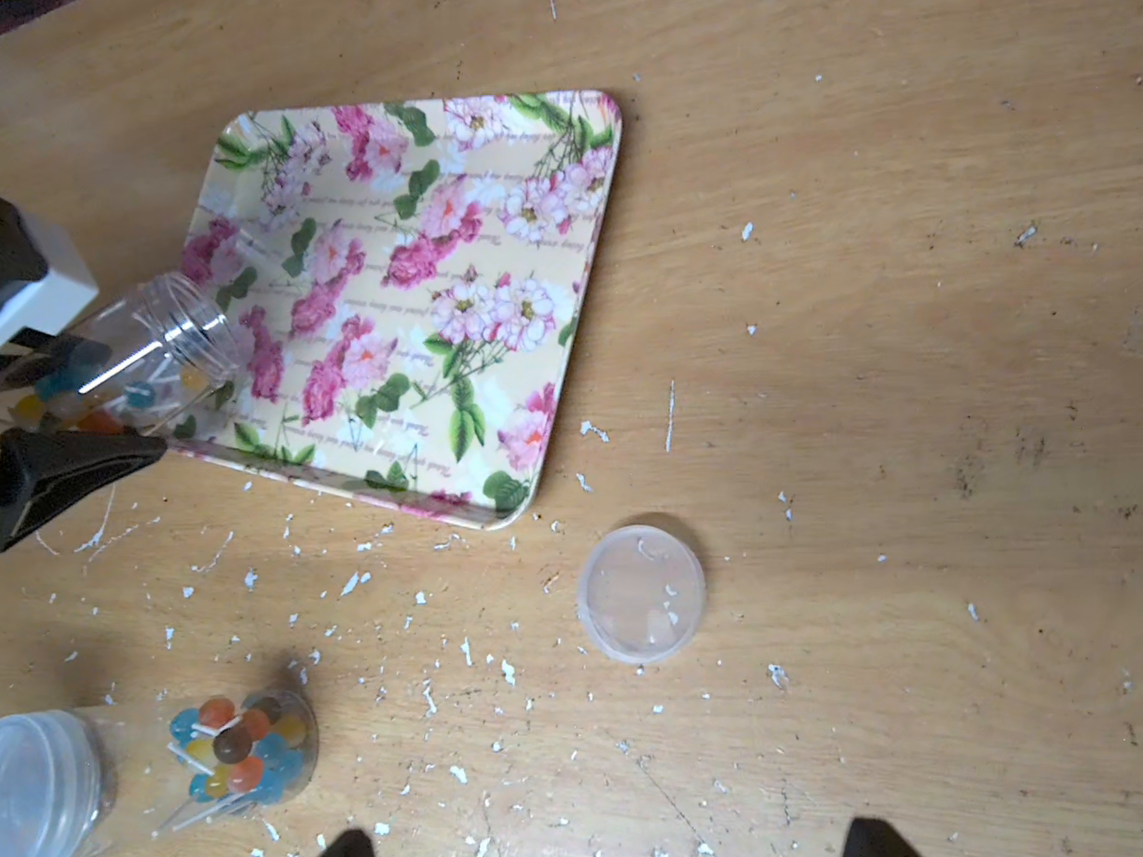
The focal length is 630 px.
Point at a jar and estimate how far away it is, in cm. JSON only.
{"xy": [87, 782], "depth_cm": 22.6}
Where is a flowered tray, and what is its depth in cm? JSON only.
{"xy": [391, 242], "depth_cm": 36.0}
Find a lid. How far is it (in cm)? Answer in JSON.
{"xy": [31, 782], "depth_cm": 22.2}
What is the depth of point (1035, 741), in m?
0.216
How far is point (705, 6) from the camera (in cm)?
31.7
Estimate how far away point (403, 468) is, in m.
0.332
